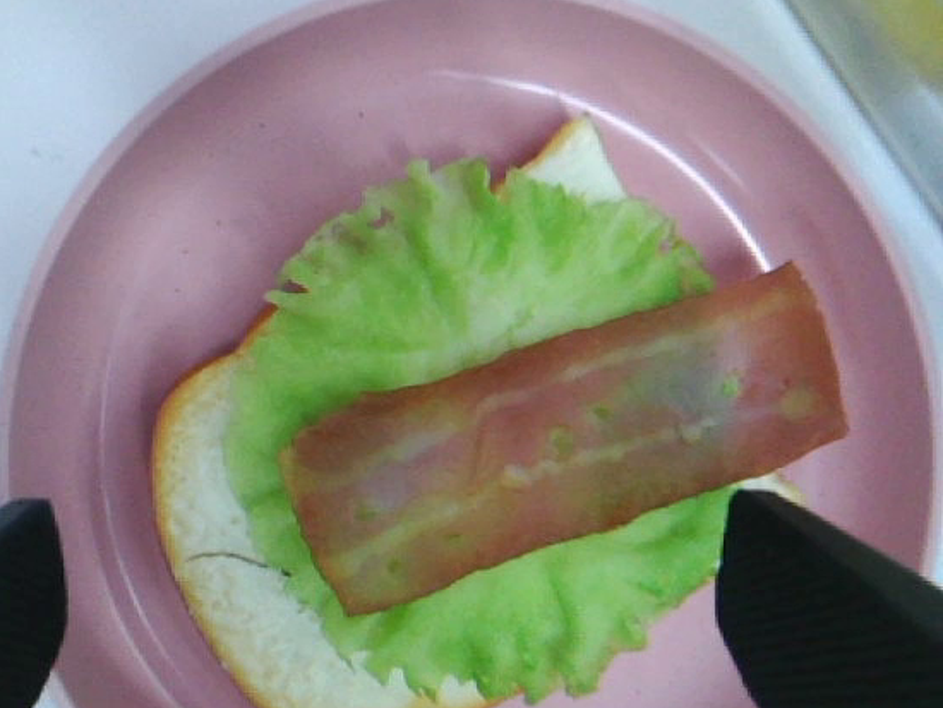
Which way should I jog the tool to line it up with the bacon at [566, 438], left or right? Right, that's it.
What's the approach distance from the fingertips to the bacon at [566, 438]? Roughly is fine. 4 cm along the approach axis.
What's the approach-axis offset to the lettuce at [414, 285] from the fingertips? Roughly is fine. 7 cm ahead.
